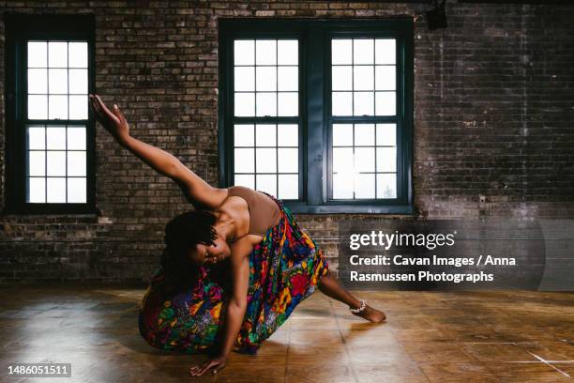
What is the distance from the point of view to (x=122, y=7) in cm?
592

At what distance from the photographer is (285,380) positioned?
257 centimetres

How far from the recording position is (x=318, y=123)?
600cm

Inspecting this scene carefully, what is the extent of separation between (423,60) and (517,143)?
4.82 feet

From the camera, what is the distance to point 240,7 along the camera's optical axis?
19.4 ft

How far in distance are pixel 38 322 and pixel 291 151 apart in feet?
10.9

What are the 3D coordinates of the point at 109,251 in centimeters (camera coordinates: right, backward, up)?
(-209, -588, -70)

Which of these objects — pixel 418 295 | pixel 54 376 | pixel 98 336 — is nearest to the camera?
pixel 54 376

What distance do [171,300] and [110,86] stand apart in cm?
382

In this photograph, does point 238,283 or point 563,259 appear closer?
point 238,283

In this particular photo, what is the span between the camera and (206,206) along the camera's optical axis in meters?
2.72

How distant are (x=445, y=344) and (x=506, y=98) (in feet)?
12.2

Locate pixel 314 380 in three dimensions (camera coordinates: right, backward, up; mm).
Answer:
(142, -2564, -968)

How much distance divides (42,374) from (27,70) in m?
4.63

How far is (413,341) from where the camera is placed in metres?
3.33

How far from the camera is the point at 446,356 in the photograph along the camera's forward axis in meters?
2.98

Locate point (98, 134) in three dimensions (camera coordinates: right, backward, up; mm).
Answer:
(-2226, -5930, 672)

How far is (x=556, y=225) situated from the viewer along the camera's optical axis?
229 inches

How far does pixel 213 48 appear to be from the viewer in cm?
591

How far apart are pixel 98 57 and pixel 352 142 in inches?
125

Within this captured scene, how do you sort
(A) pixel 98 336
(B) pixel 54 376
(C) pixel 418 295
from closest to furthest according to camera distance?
(B) pixel 54 376, (A) pixel 98 336, (C) pixel 418 295

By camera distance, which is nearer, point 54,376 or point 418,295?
point 54,376
